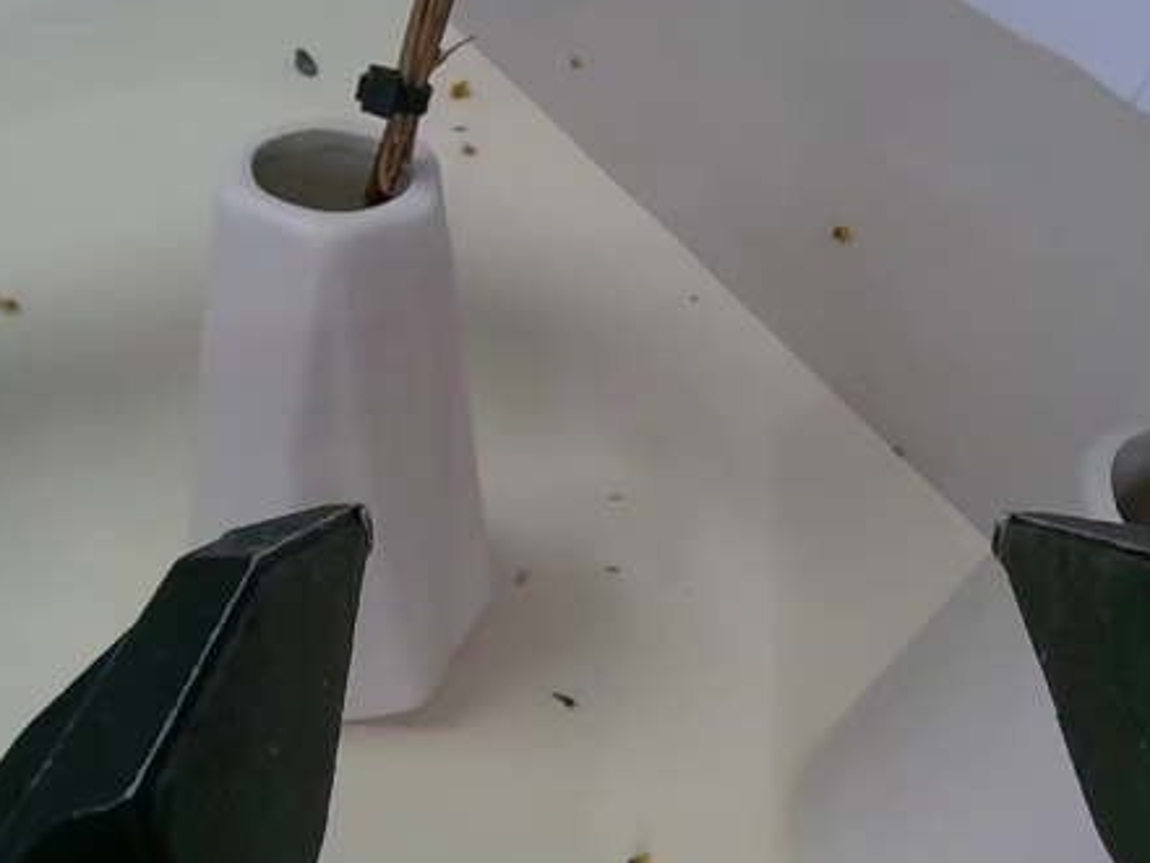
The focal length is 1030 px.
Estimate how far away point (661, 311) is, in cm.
43.0
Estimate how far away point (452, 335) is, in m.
0.219
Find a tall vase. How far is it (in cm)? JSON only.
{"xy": [335, 371], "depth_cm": 20.2}
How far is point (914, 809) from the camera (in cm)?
21.7
